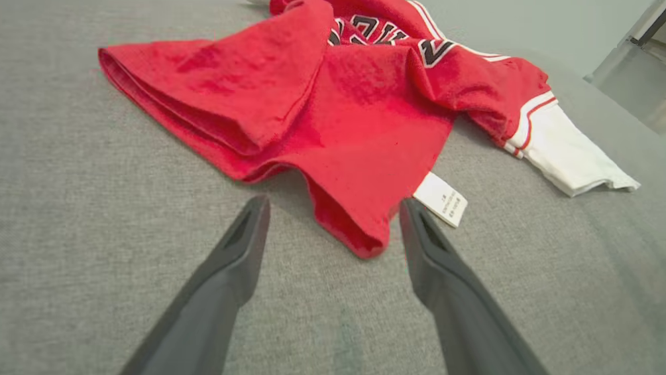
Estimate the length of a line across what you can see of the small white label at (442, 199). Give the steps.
Physical size ~ 3.1 cm
Endpoints: (421, 183), (462, 214)
Size in pixels = sqrt((462 - 421)**2 + (214 - 183)**2) = 51 px
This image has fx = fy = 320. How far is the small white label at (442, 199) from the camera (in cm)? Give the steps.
Distance = focal length * physical size / size in pixels = 320 * 3.1 / 51 = 19.5 cm
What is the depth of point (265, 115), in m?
0.178
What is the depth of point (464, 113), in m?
0.276
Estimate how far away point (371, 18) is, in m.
0.312
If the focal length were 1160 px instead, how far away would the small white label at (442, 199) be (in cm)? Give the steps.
Distance = focal length * physical size / size in pixels = 1160 * 3.1 / 51 = 70.5 cm
